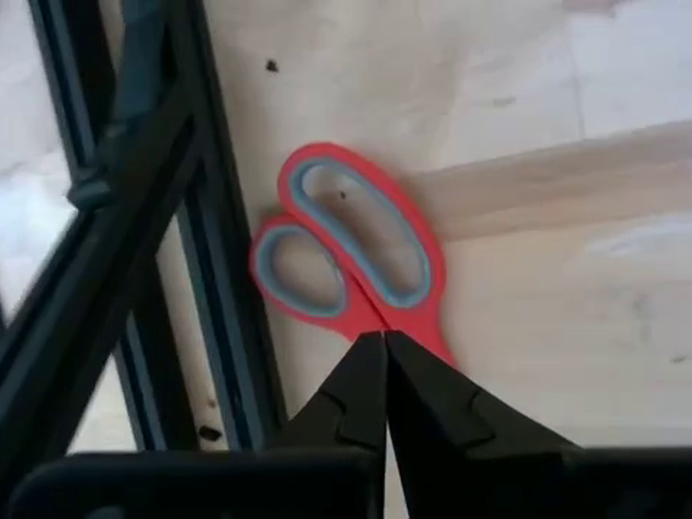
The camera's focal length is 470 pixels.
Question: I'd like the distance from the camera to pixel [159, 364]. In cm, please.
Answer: Approximately 21.4 centimetres.

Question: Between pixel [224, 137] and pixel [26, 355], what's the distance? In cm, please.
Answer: Approximately 10.8 centimetres.

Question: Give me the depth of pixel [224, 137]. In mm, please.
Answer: Approximately 191 millimetres.

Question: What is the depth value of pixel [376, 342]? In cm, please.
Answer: Approximately 9.7 centimetres.

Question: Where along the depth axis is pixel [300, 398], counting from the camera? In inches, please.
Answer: Approximately 8.0 inches.

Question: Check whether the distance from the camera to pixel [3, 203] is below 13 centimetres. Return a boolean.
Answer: False

